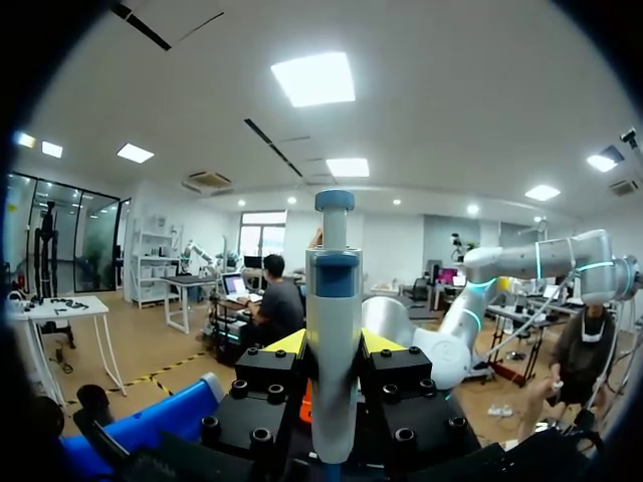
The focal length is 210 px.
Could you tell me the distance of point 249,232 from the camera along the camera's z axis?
5933mm

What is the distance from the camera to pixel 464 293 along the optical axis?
0.497m

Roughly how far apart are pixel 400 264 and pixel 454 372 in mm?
5197

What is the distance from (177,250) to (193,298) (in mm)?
1155

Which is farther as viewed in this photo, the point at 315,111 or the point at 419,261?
the point at 419,261

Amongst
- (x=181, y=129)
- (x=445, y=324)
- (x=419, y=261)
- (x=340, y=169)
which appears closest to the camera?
(x=445, y=324)

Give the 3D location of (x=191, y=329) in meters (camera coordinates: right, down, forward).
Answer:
(-2.093, 1.169, 2.516)

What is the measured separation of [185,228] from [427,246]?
6088 millimetres

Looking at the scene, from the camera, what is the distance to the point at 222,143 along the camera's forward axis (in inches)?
89.56

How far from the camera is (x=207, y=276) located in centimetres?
311.5

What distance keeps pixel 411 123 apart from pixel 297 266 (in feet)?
14.601

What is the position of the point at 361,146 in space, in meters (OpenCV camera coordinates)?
(0.372, -1.350, 2.482)

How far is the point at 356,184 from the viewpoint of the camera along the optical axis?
380.9 centimetres

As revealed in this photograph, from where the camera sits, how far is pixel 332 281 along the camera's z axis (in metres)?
0.093

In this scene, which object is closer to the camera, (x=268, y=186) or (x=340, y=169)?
(x=340, y=169)

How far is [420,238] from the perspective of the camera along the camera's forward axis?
5184mm

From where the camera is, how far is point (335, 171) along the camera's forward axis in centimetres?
323.4

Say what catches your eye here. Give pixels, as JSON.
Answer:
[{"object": "blue plunger cap", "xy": [335, 199]}]
